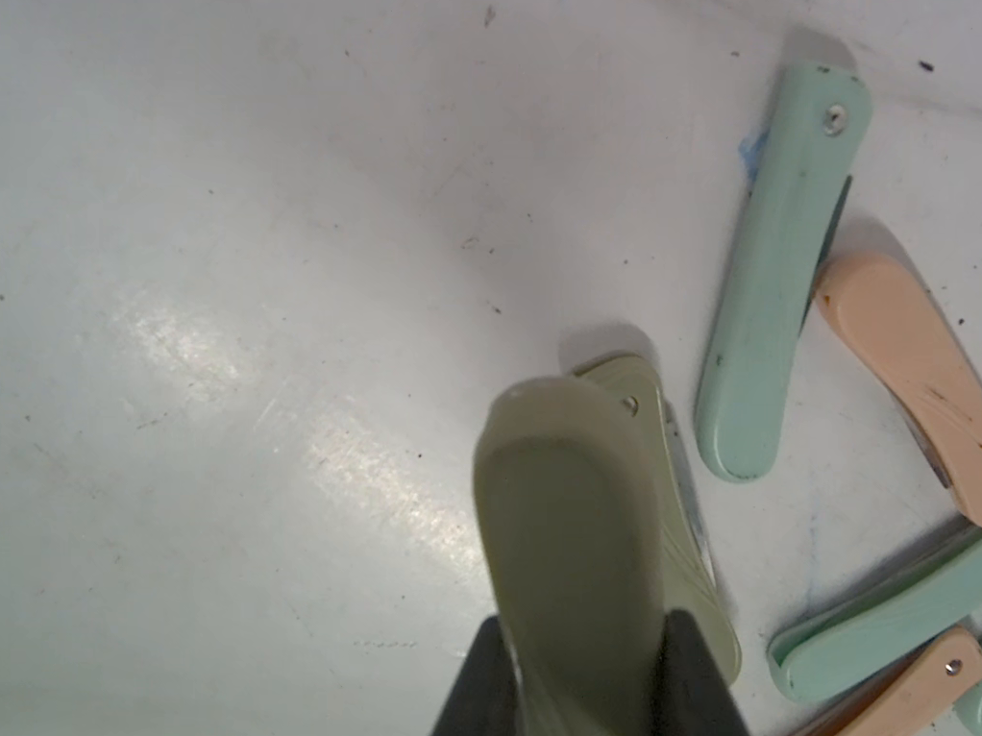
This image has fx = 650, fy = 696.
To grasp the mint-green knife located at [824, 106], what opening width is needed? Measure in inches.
0.8
